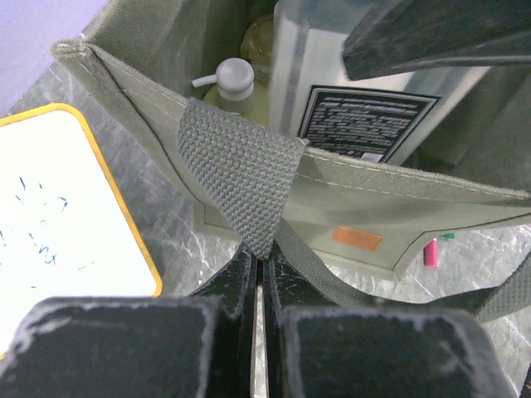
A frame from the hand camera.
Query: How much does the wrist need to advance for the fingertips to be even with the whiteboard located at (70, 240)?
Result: 86 mm or so.
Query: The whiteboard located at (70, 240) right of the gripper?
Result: no
